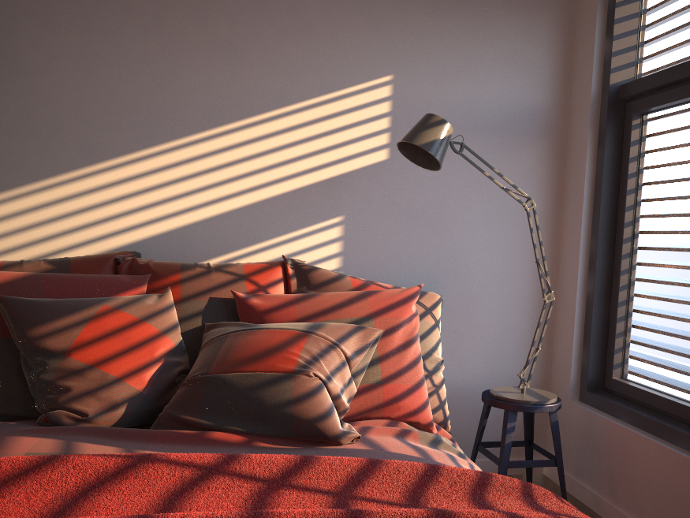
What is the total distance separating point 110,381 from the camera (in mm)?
2151

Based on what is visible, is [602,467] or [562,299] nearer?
[602,467]

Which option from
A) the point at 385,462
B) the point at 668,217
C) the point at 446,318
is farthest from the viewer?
the point at 446,318

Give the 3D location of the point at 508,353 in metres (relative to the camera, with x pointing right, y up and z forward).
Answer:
(0.79, -0.46, 3.35)

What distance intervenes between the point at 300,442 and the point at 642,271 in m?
1.78

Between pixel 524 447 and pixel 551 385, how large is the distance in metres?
0.41

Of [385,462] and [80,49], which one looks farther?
[80,49]

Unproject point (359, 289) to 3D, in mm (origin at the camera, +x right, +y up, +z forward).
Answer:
(62, -128, 2881)

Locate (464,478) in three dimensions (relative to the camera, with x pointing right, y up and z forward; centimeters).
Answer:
(27, -51, 158)

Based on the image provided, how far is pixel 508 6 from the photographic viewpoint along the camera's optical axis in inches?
129

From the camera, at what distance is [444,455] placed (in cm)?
208

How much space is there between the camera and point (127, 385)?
85.5 inches

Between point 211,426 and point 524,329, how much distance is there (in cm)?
184

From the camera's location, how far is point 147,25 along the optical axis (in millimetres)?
2997

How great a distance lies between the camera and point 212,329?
255cm

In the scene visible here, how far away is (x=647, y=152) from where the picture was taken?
9.93 feet

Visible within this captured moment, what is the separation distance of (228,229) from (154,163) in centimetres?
41

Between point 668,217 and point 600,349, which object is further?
point 600,349

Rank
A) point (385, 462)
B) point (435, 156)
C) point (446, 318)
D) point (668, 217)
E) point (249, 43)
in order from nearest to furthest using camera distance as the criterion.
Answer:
point (385, 462) → point (435, 156) → point (668, 217) → point (249, 43) → point (446, 318)

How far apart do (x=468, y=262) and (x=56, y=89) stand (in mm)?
1943

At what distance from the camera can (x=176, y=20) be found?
302 cm

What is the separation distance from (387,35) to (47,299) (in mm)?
1851

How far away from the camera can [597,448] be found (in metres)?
2.96
